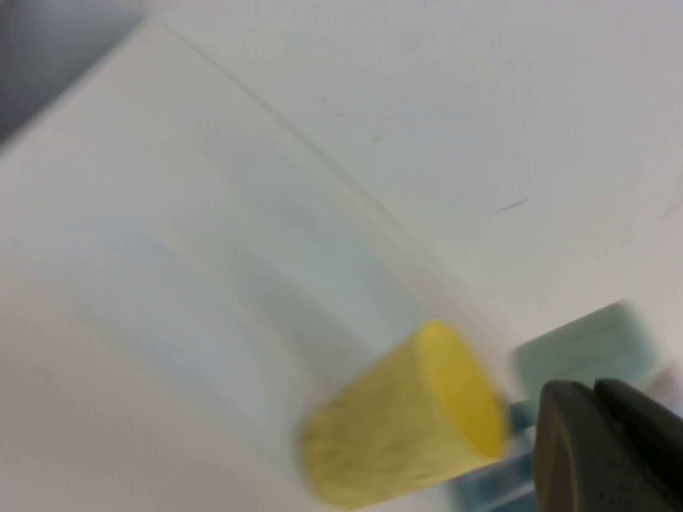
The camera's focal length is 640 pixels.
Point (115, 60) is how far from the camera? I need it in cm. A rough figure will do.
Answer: 48 cm
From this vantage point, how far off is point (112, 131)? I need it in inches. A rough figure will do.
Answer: 16 in
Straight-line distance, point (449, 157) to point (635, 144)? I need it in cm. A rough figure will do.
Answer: 18 cm
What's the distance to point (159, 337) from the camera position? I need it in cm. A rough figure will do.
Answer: 33 cm
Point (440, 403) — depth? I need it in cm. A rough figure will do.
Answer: 29 cm
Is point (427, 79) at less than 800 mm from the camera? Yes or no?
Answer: yes
